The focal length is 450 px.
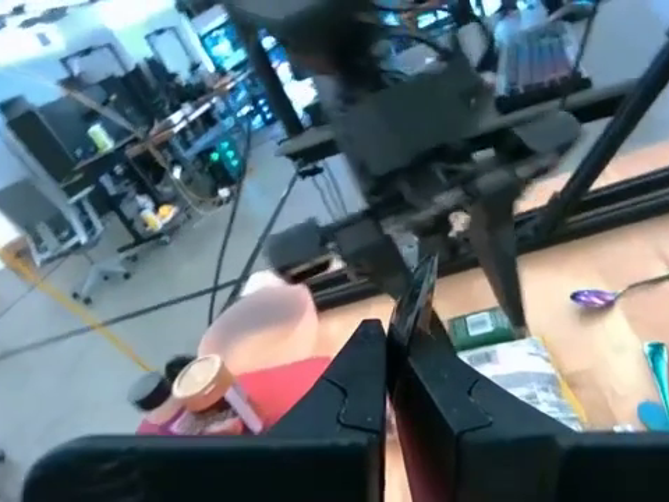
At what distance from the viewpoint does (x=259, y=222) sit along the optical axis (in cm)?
363.6

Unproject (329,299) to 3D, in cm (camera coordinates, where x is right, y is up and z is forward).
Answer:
(-0.7, -7.3, 68.1)

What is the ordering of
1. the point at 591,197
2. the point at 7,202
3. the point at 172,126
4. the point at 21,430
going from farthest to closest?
the point at 172,126 → the point at 7,202 → the point at 21,430 → the point at 591,197

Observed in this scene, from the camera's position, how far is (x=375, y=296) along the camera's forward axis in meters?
0.653

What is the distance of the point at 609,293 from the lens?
0.467m

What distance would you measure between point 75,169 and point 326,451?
4460 mm

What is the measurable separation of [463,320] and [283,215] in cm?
310.7

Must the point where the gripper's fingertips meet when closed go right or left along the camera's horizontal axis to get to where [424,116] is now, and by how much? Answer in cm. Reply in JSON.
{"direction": "right", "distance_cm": 3.3}

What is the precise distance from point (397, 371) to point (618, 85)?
0.799 meters

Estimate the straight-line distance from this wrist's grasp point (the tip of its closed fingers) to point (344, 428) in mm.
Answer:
52

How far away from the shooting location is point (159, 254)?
13.338 ft

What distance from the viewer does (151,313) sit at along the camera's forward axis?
122.52 inches

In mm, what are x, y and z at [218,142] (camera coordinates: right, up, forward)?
(-1228, 1139, 4788)

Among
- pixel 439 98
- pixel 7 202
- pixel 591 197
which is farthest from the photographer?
pixel 7 202

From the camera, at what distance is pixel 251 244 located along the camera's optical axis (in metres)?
3.324

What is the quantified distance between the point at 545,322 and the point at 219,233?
3572 millimetres

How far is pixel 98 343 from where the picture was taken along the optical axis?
3.071 meters

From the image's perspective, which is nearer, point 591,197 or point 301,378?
point 301,378

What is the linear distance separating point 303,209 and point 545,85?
275.0cm

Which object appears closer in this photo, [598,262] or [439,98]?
[439,98]

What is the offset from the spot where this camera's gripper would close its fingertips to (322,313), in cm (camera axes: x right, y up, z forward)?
(-2.9, -7.4, 57.2)

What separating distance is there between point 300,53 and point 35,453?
2.802 metres

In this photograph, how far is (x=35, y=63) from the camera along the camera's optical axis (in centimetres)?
493.1

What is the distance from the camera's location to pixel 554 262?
54.7 cm

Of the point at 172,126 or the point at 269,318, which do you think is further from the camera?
the point at 172,126

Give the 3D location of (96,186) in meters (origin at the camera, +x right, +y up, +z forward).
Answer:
(-2.089, 0.569, 3.976)

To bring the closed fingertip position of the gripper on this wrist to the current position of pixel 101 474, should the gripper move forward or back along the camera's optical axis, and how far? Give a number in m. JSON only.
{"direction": "back", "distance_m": 0.073}
